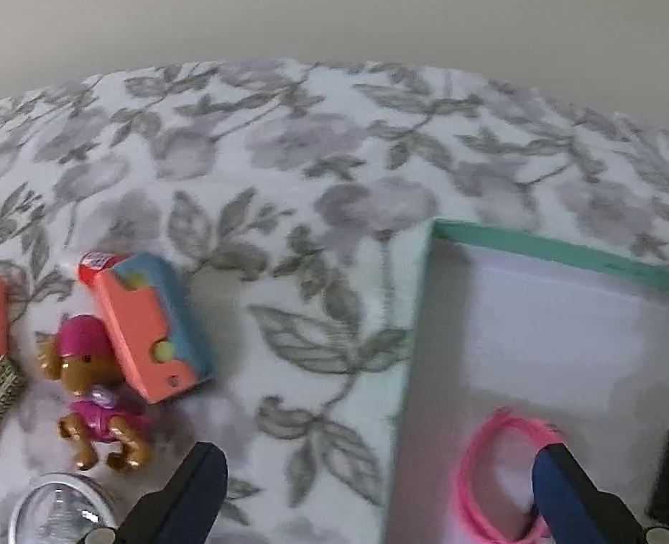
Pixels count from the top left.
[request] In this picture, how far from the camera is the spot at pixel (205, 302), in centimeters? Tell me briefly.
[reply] Approximately 22.8 cm.
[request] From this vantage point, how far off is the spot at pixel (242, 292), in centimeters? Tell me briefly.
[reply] The camera is 23.1 cm from the spot at pixel (242, 292).
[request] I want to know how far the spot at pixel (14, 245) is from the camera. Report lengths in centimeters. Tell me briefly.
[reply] I'd say 26.3 cm.
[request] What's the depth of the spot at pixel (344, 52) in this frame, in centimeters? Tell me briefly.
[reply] Around 34.8 cm.
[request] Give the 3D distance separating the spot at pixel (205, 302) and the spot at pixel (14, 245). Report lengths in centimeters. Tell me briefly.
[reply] Somewhere around 17.6 cm.
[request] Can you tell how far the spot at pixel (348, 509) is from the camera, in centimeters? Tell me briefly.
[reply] It's 17.2 cm away.
